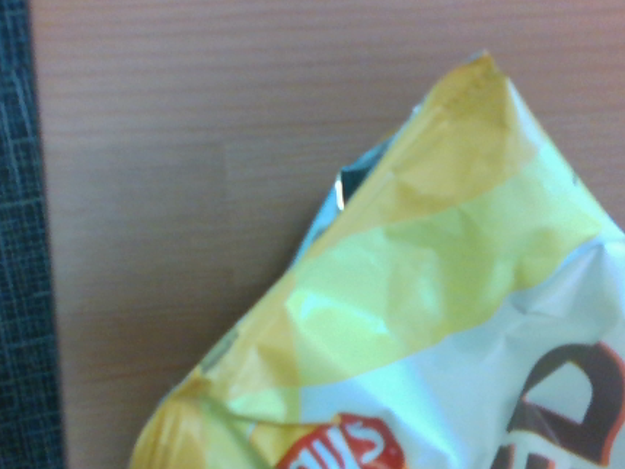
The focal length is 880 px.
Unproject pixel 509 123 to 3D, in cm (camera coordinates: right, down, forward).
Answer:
(3.1, -1.8, 14.3)

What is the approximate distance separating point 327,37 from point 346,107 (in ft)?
0.050

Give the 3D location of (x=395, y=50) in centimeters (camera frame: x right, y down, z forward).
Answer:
(1.7, -3.9, 18.9)

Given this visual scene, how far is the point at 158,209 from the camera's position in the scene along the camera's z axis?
0.604 ft

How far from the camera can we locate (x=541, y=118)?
0.635ft

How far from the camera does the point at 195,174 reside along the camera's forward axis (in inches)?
7.28

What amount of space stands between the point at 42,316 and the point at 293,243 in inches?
19.13

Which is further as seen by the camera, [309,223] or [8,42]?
[8,42]

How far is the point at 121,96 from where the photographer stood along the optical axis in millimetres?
183

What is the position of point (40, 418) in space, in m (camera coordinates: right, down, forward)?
(-0.198, 0.135, 0.634)

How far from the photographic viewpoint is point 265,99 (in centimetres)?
18.6

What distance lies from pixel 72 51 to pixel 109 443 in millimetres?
83

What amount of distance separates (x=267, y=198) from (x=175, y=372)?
42 mm

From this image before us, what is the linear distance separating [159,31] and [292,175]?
0.041m

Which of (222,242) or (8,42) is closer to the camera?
(222,242)

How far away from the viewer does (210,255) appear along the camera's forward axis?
186 mm

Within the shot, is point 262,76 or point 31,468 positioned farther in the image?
point 31,468

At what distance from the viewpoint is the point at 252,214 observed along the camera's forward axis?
186 millimetres

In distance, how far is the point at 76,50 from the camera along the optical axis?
0.182 meters

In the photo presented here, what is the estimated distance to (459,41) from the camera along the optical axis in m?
0.191
